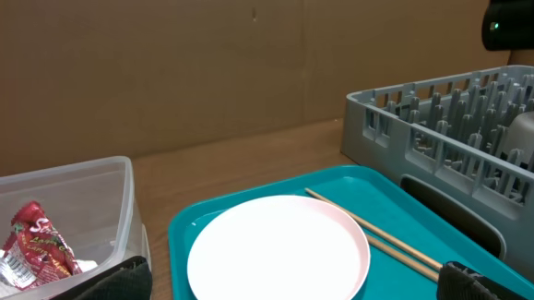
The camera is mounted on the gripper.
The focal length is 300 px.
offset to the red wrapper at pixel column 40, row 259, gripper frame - left 21.1 centimeters, then down 10.4 centimeters, then forward 11.4 centimeters
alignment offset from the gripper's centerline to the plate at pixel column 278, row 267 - left 1.9 centimeters, then down 15.8 centimeters
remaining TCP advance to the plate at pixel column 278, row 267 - 16.3 centimeters
